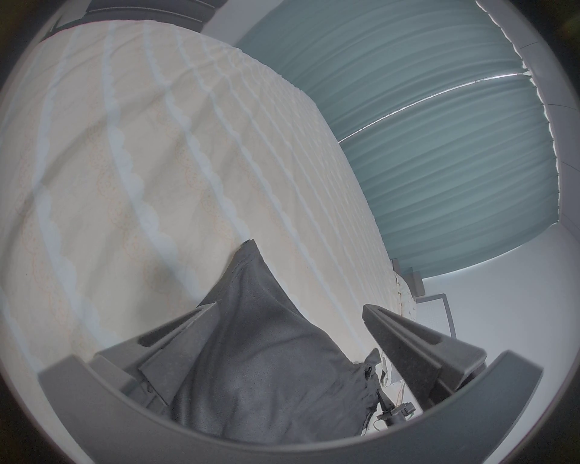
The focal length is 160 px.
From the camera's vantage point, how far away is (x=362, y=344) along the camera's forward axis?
1.079 ft

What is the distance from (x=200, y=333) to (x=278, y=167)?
0.849ft

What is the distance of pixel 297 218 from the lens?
0.26 metres

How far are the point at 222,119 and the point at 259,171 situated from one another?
0.321 ft

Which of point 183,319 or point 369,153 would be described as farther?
point 369,153

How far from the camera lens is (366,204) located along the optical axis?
3.183 ft

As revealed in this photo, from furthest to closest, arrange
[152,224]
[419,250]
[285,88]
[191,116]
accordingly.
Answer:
[419,250], [285,88], [191,116], [152,224]

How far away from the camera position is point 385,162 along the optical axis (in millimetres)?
1143

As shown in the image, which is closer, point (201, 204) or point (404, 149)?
point (201, 204)

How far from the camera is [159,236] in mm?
102

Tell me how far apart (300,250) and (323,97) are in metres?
1.48

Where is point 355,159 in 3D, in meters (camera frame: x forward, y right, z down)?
(1.247, 0.582, -0.644)

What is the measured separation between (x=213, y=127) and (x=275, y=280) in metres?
0.21

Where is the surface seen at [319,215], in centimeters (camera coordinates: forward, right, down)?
(32.9, 6.3, -3.5)

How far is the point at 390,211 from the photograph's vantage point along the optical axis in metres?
1.31

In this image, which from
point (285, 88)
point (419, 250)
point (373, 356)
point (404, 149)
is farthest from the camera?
point (419, 250)

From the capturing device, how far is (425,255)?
1.34 m

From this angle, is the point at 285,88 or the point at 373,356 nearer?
the point at 373,356

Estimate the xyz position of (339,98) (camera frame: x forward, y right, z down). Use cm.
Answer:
(103.1, 41.8, -112.0)

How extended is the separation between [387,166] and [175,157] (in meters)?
1.48

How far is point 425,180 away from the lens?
1.05 meters

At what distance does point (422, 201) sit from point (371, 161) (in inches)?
23.23

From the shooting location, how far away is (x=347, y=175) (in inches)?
29.79
